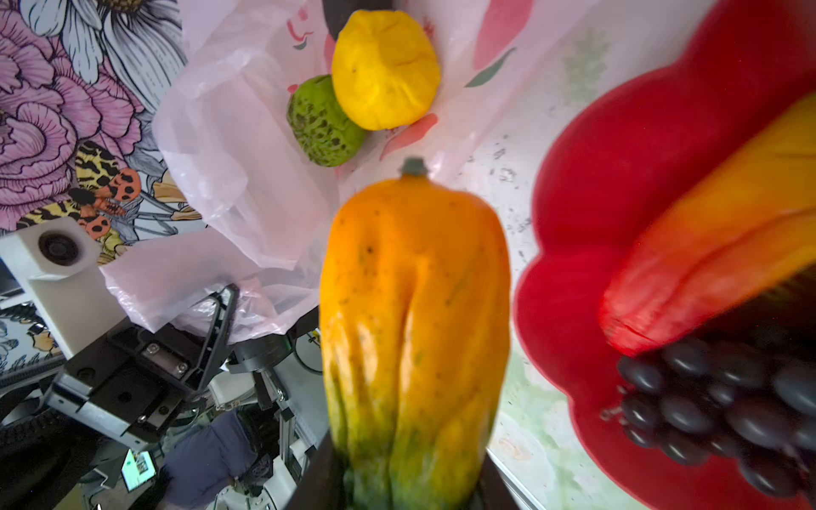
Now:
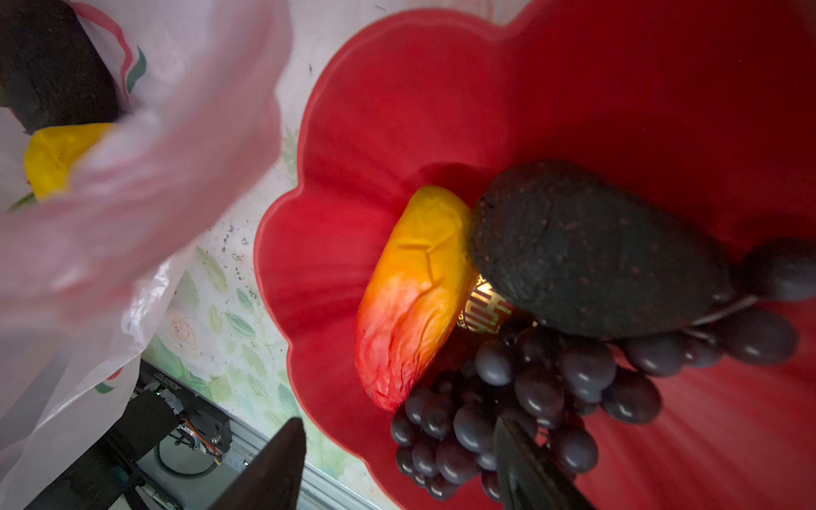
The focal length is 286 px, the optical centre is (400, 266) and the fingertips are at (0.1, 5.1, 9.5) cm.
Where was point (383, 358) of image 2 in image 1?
[660, 290]
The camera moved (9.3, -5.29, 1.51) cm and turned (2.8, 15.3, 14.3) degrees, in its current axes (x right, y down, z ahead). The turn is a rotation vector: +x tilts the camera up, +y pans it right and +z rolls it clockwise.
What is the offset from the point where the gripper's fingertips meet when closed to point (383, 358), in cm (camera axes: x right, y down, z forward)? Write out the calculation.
Same point in image 1: (660, 290)
Lens distortion: small
Corrected for the turn = (660, 290) rotated by (-2.8, -15.3, -14.3) degrees = (546, 253)
Disparity in x = 546 - 383 = 163 px
Pixels from centre = 546 - 400 = 146 px
Depth = (focal length * move right - pixels from centre * move ahead) / disparity = (286 * 9.3 - 146 * 1.51) / 163 = (2659.8 - 220.46) / 163 = 2439.34 / 163 = 15.0 cm
Right of the camera ≈ -0.9 cm
Down from the camera ≈ 4.5 cm
Offset = (right, down, depth) - fingertips = (-0.9, 4.5, 15.0) - (0.1, 5.1, 9.5) = (-1.0, -0.6, 5.5) cm
Between the fingers? no
